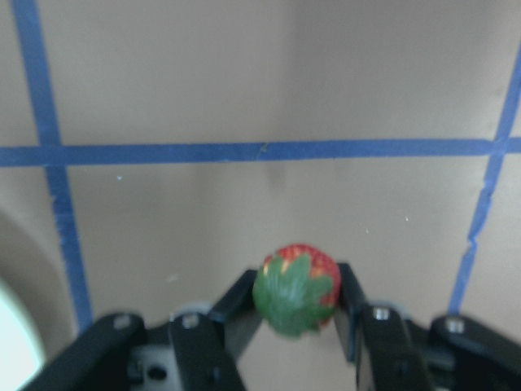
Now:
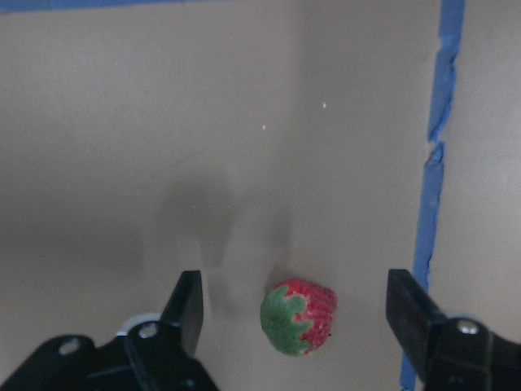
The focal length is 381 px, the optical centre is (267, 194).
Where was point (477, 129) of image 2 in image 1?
[499, 236]
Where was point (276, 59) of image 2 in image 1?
[382, 191]
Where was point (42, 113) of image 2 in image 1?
[234, 218]
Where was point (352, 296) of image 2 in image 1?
hidden
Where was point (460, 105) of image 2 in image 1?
[490, 221]
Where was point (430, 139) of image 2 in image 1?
[468, 241]
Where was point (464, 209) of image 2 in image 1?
[483, 284]
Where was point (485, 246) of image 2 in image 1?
[494, 308]
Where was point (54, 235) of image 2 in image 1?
[221, 291]
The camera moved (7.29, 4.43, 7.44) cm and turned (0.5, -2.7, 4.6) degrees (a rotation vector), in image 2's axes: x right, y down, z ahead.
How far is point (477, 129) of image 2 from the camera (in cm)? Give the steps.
Match in image 1: (499, 236)
Lens distortion: small
Without the rotation = (499, 236) rotated by (-0.5, 2.7, -4.6) degrees = (527, 221)
Disparity in y = 221 − 129 = 92 px
Pixels from centre = 221 − 194 = 27 px
Depth = (focal length × move down − pixels from centre × move ahead) / disparity = (381 × 4.43 − 27 × 7.44) / 92 = (1687.83 − 200.88) / 92 = 1486.95 / 92 = 16.2 cm
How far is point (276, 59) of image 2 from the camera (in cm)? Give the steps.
Match in image 1: (382, 191)
Lens distortion: small
Without the rotation = (382, 191) rotated by (-0.5, 2.7, -4.6) degrees = (401, 184)
Disparity in x = 401 − 276 = 125 px
Pixels from centre = 401 − 267 = 134 px
Depth = (focal length × move right − pixels from centre × move ahead) / disparity = (381 × 7.29 − 134 × 7.44) / 125 = (2777.49 − 996.96) / 125 = 1780.53 / 125 = 14.2 cm
